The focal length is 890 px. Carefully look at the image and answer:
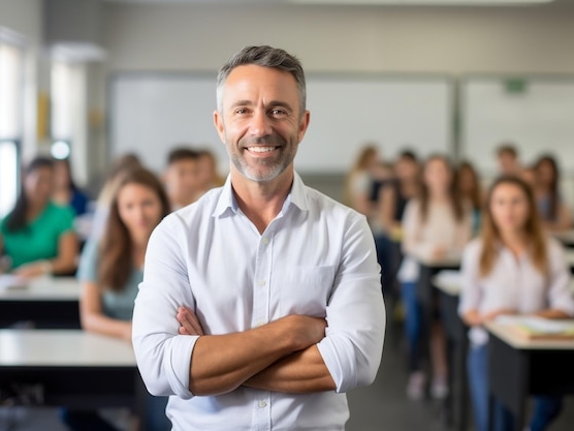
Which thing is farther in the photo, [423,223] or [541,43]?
[541,43]

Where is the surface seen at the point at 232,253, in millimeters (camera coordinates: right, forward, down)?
(-111, 1833, 78)

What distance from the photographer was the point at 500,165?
9.97 m

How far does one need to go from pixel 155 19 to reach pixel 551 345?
8915 mm

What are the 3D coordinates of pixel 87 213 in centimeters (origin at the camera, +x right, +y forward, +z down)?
(-184, 825, -2)

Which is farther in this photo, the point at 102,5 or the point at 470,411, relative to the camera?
the point at 102,5

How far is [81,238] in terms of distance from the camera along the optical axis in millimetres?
7336

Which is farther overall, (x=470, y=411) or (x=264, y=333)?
(x=470, y=411)

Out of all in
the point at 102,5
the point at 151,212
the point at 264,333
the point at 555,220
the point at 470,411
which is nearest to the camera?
the point at 264,333

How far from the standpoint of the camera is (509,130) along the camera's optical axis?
38.2 feet

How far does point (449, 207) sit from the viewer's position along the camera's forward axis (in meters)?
6.51

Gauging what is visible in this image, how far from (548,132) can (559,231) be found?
138 inches

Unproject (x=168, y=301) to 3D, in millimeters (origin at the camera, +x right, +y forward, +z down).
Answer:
(-240, 1817, 174)

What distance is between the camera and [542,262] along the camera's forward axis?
4.20m

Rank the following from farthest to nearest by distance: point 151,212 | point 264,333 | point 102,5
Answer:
point 102,5
point 151,212
point 264,333

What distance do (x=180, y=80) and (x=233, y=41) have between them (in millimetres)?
846

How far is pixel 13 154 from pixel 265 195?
7.73 m

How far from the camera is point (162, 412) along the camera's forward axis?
11.0 feet

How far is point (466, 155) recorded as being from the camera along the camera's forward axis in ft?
38.2

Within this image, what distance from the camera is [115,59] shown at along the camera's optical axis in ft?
37.9

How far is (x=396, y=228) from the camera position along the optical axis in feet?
26.4

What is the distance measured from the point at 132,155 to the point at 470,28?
6.02 meters

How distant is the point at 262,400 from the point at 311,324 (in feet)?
0.61
